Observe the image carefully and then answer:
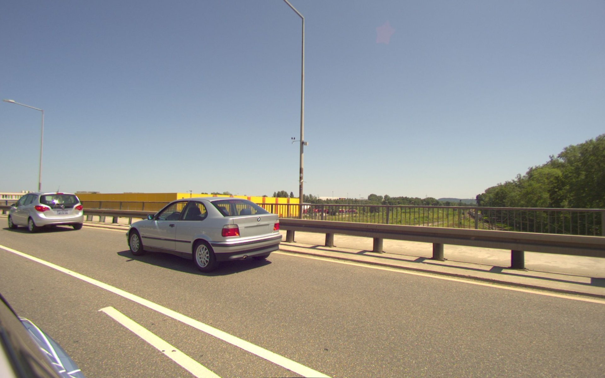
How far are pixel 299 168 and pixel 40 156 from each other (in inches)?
1022

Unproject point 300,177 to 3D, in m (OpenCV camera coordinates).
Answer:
(0.10, -0.40, 12.42)

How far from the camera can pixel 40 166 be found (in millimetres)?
26383

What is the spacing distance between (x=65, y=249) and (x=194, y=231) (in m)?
5.28

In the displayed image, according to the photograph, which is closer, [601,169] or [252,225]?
[252,225]

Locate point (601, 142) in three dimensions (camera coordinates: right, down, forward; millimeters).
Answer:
(59499, -8701, 61573)

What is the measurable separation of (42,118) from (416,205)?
3113 cm

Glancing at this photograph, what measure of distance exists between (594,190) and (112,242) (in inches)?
3430

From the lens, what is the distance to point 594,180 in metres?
64.8

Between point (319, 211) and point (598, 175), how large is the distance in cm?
7681

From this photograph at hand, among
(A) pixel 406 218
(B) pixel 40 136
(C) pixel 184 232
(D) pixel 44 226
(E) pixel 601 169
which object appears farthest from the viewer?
(E) pixel 601 169

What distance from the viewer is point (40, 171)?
2648cm

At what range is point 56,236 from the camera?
38.1 feet

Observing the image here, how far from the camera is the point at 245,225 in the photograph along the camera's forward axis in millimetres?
5192

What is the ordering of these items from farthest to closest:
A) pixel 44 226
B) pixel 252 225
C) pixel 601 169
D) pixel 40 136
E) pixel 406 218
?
pixel 601 169 > pixel 40 136 > pixel 44 226 > pixel 406 218 > pixel 252 225

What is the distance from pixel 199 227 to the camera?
19.0 ft

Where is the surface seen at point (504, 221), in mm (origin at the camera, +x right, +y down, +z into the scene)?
(5215, 824, 7936)

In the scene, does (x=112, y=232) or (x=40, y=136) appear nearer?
(x=112, y=232)

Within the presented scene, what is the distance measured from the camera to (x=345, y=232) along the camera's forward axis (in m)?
7.43

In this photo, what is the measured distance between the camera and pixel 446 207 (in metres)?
8.72

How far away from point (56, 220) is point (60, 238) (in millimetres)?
1547

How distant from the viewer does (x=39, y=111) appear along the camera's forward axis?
26.5 meters
